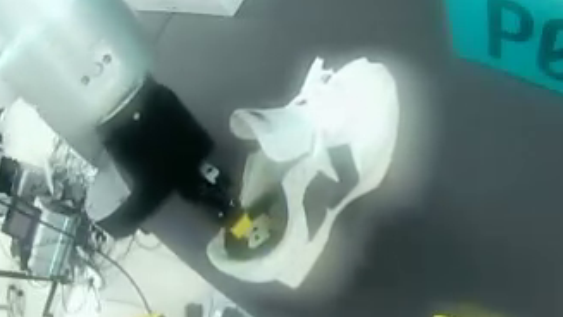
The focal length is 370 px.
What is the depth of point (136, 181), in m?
0.24
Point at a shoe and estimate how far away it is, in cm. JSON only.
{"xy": [324, 150], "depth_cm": 35.8}
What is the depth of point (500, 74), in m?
0.37
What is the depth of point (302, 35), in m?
0.51
